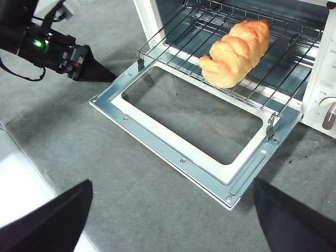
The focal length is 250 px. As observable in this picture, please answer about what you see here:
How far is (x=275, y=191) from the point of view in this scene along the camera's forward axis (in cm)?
10.3

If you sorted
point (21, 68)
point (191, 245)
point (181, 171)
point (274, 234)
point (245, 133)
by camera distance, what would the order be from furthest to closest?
point (21, 68) → point (245, 133) → point (181, 171) → point (191, 245) → point (274, 234)

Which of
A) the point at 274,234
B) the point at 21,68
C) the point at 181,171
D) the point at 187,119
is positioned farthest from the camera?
the point at 21,68

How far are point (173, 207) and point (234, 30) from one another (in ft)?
0.831

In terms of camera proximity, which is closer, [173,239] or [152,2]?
[173,239]

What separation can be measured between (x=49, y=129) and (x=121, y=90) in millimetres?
160

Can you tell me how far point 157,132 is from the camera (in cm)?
39.3

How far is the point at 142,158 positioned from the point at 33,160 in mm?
199

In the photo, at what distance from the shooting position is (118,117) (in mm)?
418

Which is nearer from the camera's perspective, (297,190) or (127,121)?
(297,190)

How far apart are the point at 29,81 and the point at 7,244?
59.3 centimetres

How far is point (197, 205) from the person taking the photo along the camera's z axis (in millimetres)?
344

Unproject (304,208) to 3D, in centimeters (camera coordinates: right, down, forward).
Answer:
(4.8, 2.9, 8.9)

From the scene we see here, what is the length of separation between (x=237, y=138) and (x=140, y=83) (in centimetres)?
22.3

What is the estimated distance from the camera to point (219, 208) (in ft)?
1.098

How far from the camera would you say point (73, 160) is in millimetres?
431

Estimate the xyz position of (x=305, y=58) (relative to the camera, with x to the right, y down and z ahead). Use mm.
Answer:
(226, -111, 417)

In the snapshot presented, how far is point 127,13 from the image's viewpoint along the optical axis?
65.4 cm

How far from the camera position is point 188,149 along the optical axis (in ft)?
1.204

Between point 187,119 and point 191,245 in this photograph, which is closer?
point 191,245

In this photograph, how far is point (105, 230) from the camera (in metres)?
0.352

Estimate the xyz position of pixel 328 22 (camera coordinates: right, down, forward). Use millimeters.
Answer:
(143, -92, 226)

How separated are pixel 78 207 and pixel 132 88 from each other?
1.345 ft
